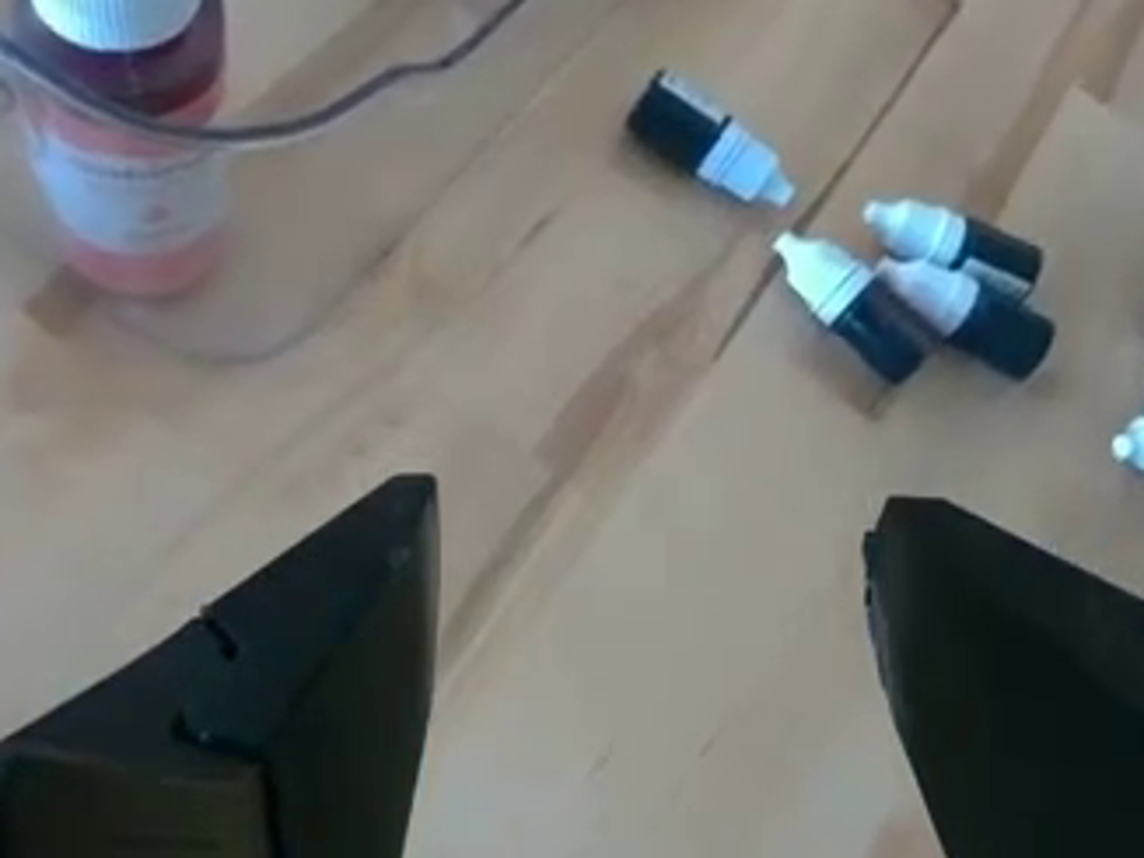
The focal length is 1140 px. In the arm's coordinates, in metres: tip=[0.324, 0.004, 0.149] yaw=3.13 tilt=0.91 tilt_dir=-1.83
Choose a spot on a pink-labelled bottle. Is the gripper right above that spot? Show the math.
Pink-labelled bottle: at (120, 8)
Going straight down, the gripper lands at: (399, 765)
Gap right in the picture ≈ -0.069 m
Gap up in the picture ≈ 0.094 m
Picture right, in the arm's axes = (cos(yaw), sin(yaw)) = (cos(3.13), sin(3.13)) = (-1.000, 0.012)
Picture up, in the arm's axes = (-sin(yaw), cos(yaw)) = (-0.012, -1.000)
Move = gap right × picture right + gap up × picture up = -0.069 × (-1.000, 0.012) + 0.094 × (-0.012, -1.000) = (0.068, -0.095) m
New position = tip + move = (0.324, 0.004) + (0.068, -0.095) = (0.392, -0.091) m
Distance to move = √(0.068² + (-0.095)²) = 0.117 m
Lined up (within 0.02 m)? 0.117 ≥ 0.02, so no
